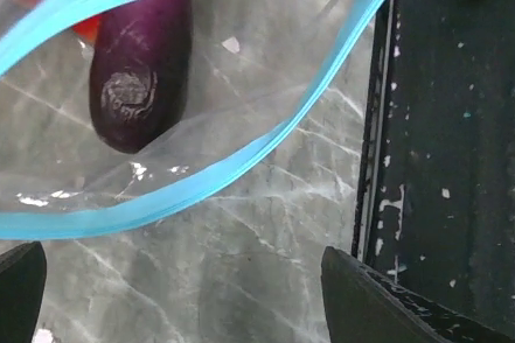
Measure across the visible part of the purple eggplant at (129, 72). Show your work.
Actual size ≈ 4.3 cm
Endpoints: (90, 72), (188, 72)
Apparent size = 188 − 90 = 98 px
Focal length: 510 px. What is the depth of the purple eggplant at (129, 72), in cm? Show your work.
Depth = focal length × actual size ÷ apparent size = 510 × 4.3 ÷ 98 = 22.4 cm
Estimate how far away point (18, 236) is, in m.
0.181
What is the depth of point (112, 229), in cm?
19.0
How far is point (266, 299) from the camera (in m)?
0.224
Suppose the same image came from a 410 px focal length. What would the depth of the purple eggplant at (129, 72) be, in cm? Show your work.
Depth = focal length × actual size ÷ apparent size = 410 × 4.3 ÷ 98 = 18.0 cm
